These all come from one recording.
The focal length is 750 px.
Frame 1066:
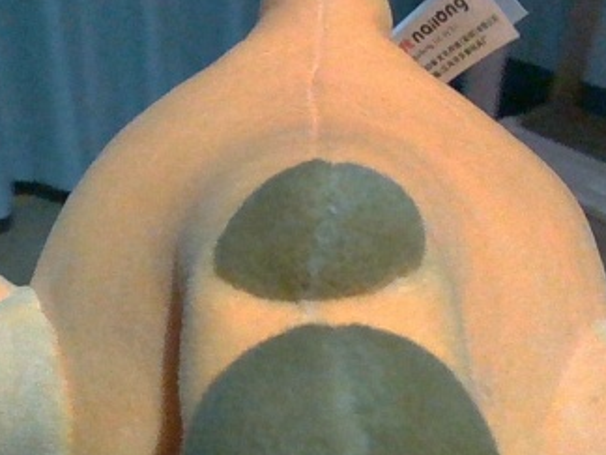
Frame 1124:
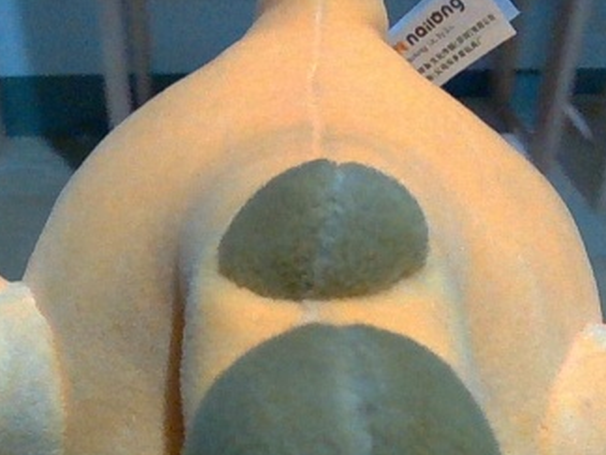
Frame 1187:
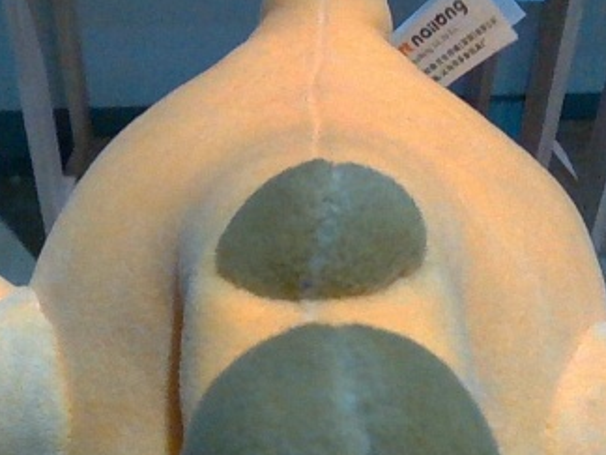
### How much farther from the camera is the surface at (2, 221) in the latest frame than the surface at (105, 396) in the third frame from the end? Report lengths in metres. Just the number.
1.008

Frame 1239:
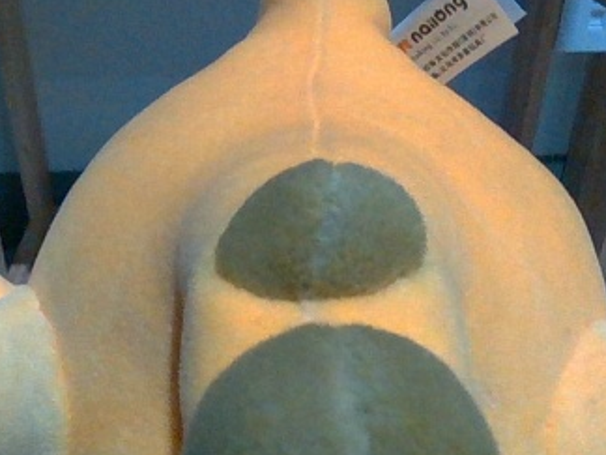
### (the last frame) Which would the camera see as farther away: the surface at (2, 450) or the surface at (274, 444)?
surface at (2, 450)

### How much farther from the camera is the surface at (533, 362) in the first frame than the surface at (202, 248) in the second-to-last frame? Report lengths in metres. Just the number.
0.036

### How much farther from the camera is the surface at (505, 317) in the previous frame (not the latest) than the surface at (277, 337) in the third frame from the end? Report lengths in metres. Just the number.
0.054

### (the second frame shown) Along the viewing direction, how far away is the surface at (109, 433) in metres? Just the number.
0.111

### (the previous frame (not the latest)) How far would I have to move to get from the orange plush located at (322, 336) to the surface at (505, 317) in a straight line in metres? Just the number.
0.062

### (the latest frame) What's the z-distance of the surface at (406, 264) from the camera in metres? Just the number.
0.075

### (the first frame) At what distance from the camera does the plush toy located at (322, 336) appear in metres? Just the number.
0.068

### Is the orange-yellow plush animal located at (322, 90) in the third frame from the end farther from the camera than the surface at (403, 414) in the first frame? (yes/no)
Yes.

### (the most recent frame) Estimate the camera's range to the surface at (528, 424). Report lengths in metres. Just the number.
0.122

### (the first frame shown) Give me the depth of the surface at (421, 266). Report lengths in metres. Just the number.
0.074

